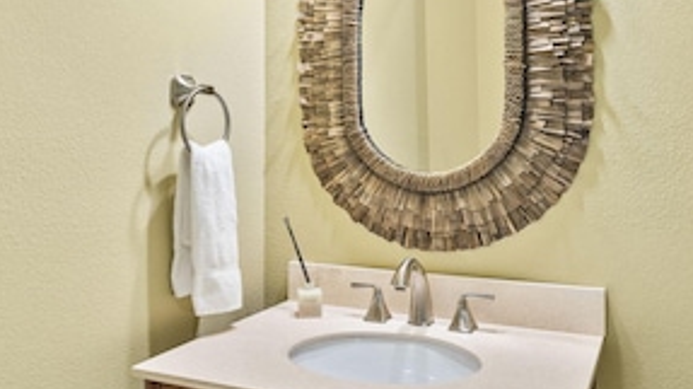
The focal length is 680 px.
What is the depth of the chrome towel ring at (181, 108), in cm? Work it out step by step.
Edges: (187, 74), (187, 148)
True size ≈ 16.7 cm
Apparent size = 148 − 74 = 74 px
Distance = focal length × true size / apparent size = 680 × 16.7 / 74 = 153.5 cm
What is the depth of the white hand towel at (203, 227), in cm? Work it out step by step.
Edges: (196, 143), (210, 317)
True size ≈ 38.1 cm
Apparent size = √((210 − 196)² + (317 − 143)²) = 175 px
Distance = focal length × true size / apparent size = 680 × 38.1 / 175 = 148.0 cm
